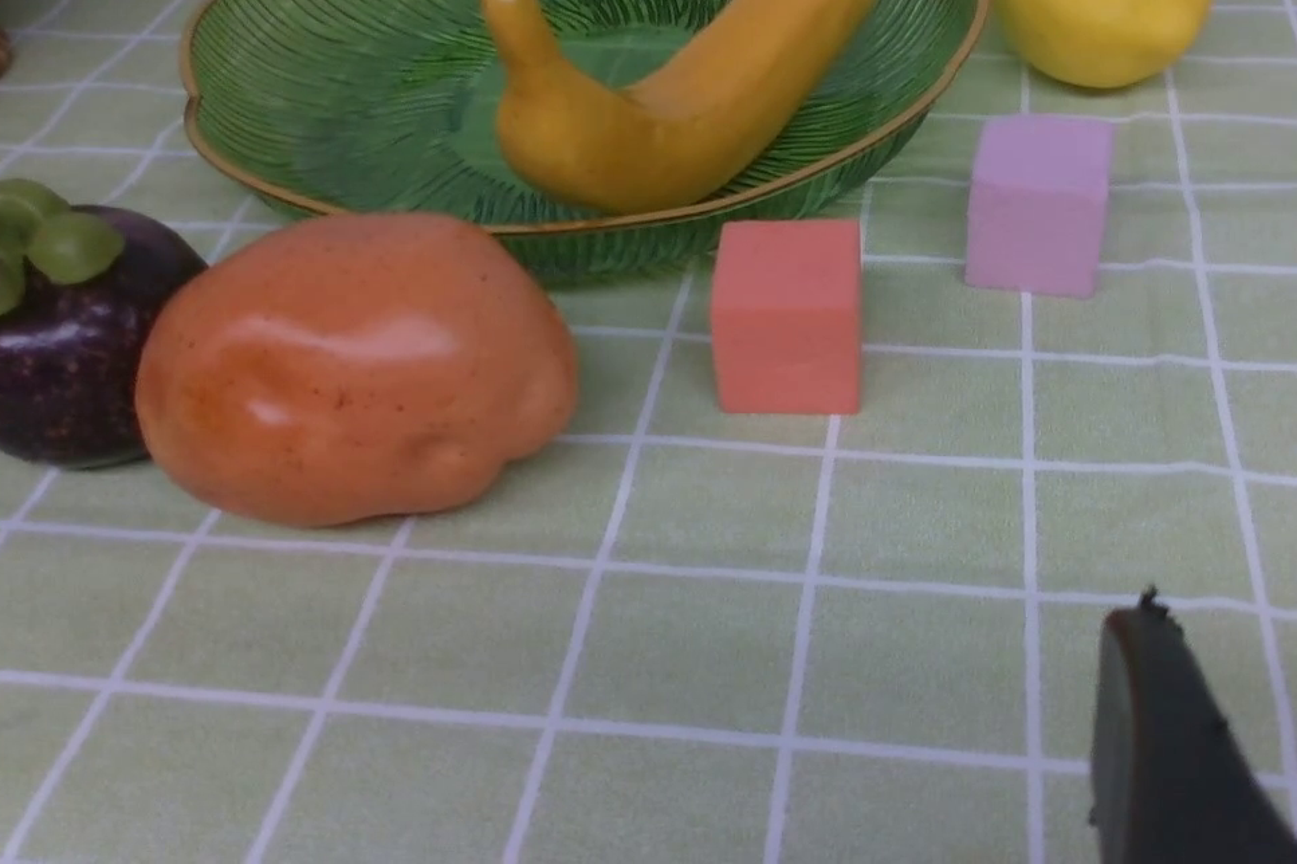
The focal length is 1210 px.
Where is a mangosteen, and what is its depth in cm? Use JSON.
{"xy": [44, 341], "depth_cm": 27.8}
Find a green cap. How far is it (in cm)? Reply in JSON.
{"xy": [12, 239], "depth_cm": 27.6}
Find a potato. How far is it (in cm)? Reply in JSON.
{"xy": [354, 366], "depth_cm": 25.4}
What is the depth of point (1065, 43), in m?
0.395
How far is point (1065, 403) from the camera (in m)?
0.301
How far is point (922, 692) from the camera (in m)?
0.243
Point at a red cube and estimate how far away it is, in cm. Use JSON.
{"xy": [786, 313], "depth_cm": 27.9}
